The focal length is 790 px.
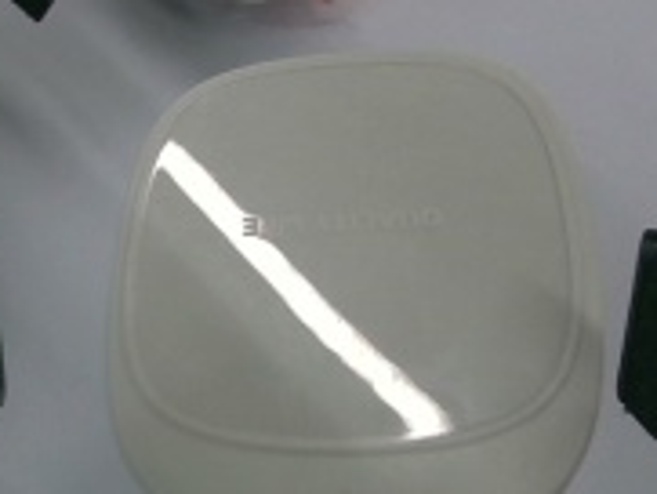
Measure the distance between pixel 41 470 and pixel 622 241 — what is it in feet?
0.619

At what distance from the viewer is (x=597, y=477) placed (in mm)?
215

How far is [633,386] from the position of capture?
10.0 cm

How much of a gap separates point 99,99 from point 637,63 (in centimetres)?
19.9

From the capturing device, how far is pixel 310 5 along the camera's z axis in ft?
1.051

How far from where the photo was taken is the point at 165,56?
31.4 centimetres

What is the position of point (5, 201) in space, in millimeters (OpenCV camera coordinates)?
(-120, -17, 283)

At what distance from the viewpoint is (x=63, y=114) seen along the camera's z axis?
303mm

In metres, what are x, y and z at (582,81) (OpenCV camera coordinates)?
(0.088, -0.058, 0.286)

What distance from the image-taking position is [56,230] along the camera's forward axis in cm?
27.4

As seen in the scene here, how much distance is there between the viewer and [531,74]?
0.289 m

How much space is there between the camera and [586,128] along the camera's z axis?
275 millimetres

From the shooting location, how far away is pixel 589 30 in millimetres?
298

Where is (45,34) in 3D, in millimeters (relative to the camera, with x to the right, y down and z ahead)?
(-122, -92, 328)
